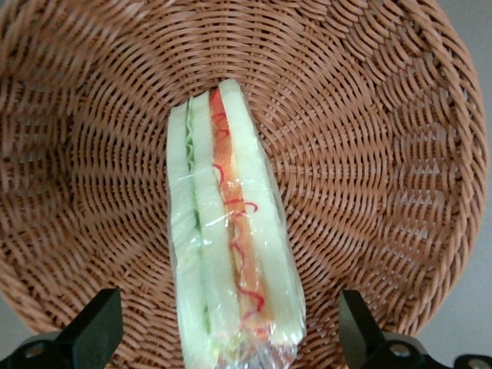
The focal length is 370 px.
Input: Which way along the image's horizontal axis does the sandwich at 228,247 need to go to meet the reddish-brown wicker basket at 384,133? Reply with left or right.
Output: right
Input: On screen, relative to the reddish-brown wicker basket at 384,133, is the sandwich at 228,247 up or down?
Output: down
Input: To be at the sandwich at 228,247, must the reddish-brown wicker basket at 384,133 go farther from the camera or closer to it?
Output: closer
